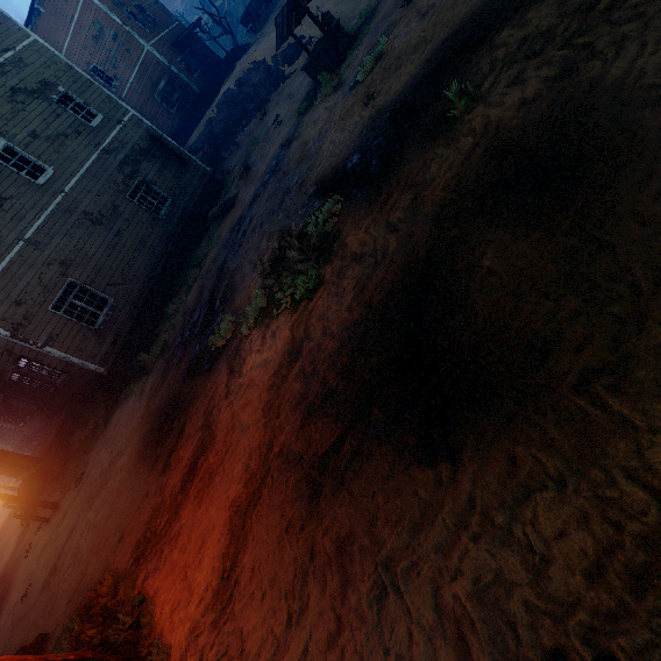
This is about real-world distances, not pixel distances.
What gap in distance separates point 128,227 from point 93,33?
1992 cm

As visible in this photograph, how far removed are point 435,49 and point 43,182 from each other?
1420cm

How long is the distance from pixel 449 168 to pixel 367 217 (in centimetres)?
149

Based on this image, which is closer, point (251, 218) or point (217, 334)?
point (217, 334)

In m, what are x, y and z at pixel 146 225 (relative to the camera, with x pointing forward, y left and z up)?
(16.11, 7.91, 4.53)

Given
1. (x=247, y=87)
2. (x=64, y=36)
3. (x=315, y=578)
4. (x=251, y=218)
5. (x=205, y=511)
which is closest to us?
(x=315, y=578)

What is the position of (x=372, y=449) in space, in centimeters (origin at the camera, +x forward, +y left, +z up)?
(367, -42, -118)

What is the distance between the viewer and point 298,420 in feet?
15.9

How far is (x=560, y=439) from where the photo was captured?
2.47 m

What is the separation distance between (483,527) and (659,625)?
959 millimetres

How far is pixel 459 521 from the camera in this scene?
2.72m

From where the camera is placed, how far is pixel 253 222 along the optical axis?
11592mm

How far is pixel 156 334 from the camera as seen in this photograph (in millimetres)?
14437

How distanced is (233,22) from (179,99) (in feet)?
86.3

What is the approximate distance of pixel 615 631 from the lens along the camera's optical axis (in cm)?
189

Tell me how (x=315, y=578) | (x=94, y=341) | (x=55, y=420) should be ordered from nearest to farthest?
(x=315, y=578), (x=94, y=341), (x=55, y=420)

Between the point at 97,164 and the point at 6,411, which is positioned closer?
the point at 97,164

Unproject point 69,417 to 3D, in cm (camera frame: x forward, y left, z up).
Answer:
(1545, 1071, -355)

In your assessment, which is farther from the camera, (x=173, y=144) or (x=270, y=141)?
(x=173, y=144)

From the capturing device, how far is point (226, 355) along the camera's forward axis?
790 centimetres

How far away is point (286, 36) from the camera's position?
12457 millimetres

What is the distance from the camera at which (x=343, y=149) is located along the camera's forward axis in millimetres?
8236

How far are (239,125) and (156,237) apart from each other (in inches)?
435
